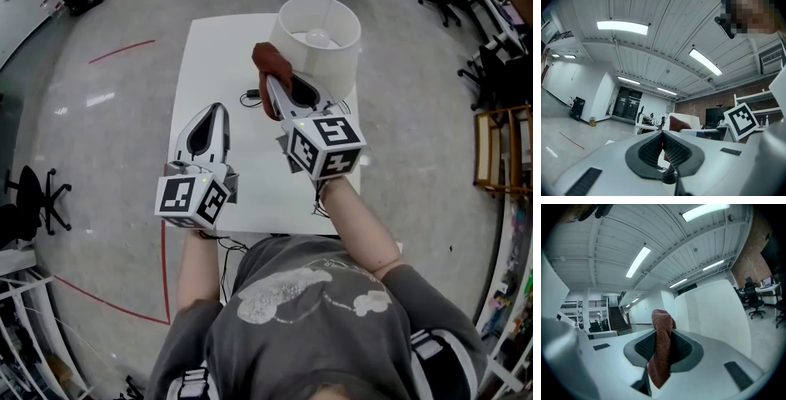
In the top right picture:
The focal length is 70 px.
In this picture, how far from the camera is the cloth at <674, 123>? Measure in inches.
Depth: 7.7 inches.
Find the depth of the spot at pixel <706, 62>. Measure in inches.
Close to 54.0 inches.
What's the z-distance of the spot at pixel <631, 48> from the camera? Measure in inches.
Looks like 59.8 inches.
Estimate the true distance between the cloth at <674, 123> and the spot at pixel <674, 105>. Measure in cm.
Approximately 472.8 centimetres.
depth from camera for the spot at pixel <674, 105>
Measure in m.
Estimated at 4.833 metres.
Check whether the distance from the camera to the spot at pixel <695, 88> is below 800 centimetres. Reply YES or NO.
YES.
